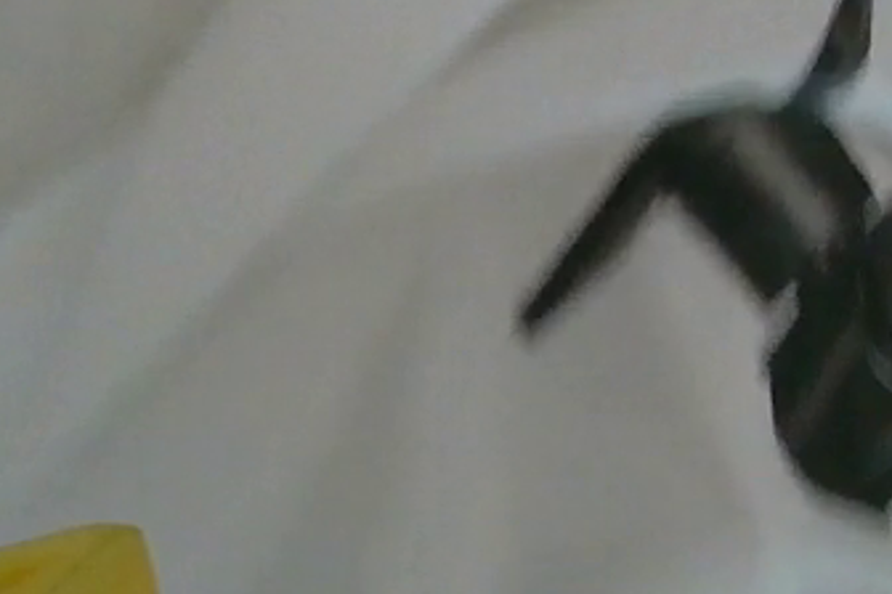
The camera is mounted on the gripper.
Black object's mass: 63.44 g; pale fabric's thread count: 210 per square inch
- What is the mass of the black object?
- The black object's mass is 63.44 g.
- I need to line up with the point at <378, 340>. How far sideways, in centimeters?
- 3.4 centimeters left
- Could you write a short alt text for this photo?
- A glossy black object and the edge of a yellow item on rumpled pale cloth.
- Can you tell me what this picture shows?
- A shiny black object with thin, pointed parts is at the right on softly creased whitish-grey fabric, and part of something yellow shows in the bottom-left corner.
